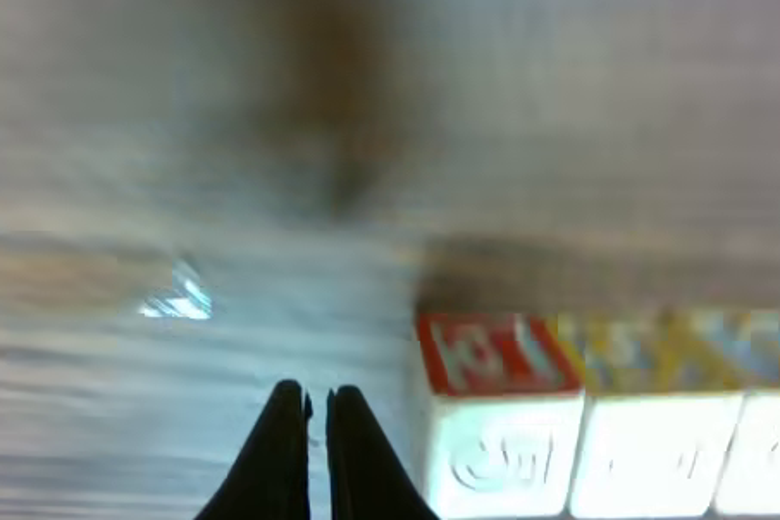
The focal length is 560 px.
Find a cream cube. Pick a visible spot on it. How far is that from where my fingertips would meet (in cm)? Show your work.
Where the fingertips would meet: at (331, 412), depth ≈ 9.5 cm
Cream cube: at (496, 379), depth ≈ 10.0 cm
Forward = object depth - fingertip depth = 10.0 - 9.5 = 0.5 cm
Right of the fingertips ≈ 3.0 cm
Down from the fingertips ≈ -0.4 cm
Total distance = sqrt(forward^2 + right^2 + down^2) = sqrt(0.5^2 + 3.0^2 + (-0.4)^2) = 3.1 cm
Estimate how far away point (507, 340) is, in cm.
11.4
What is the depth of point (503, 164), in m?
0.113
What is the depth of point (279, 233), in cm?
11.8
